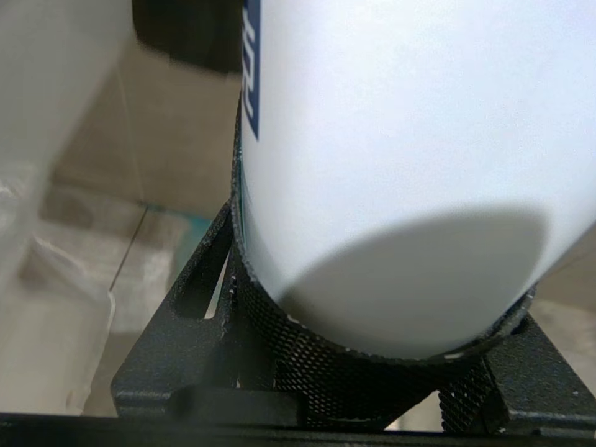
### What's the range from the camera to point (x=65, y=221), in mm?
542

### which one closer to camera, point (x=593, y=306) or point (x=178, y=177)?
point (x=178, y=177)

### what is distance of point (x=573, y=357) to the camera
(in mm)
583

### Along the viewing direction, how far away is point (x=188, y=219), in mm?
594

### Could you estimate how far point (x=102, y=311) is from the camera, in mm?
492

### Can you measure point (x=573, y=357) to point (x=102, y=311), in mm?
662

